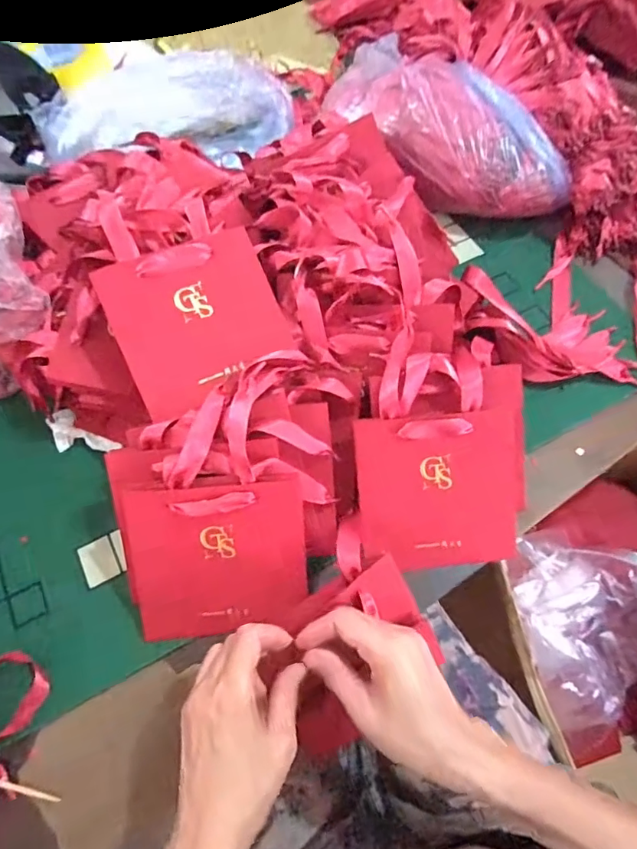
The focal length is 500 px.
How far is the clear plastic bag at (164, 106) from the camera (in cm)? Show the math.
Opposite edges: (34, 114), (294, 119)
Real size ≈ 33.3 cm
Size in the image = √((294 − 34)² + (119 − 114)²) = 260 px
Depth = focal length × real size / size in the image = 500 × 33.3 / 260 = 64.0 cm
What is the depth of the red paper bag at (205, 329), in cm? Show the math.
Opposite edges: (104, 212), (195, 408)
Real size ≈ 19.0 cm
Size in the image = √((195 − 104)² + (408 − 212)²) = 216 px
Depth = focal length × real size / size in the image = 500 × 19.0 / 216 = 44.0 cm
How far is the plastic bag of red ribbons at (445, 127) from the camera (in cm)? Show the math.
Opposite edges: (363, 43), (549, 214)
Real size ≈ 31.1 cm
Size in the image = √((549 − 363)² + (214 − 43)²) = 253 px
Depth = focal length × real size / size in the image = 500 × 31.1 / 253 = 61.5 cm
